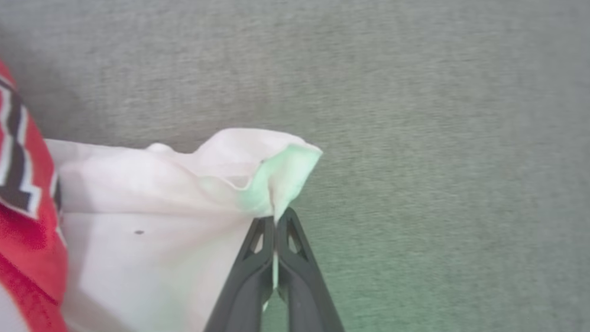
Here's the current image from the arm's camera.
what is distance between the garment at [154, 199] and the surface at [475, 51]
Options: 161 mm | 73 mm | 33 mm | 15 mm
161 mm

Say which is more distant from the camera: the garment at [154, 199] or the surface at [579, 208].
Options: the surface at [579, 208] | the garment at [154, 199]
the surface at [579, 208]

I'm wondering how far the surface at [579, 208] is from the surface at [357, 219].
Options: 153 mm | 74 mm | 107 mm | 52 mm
107 mm

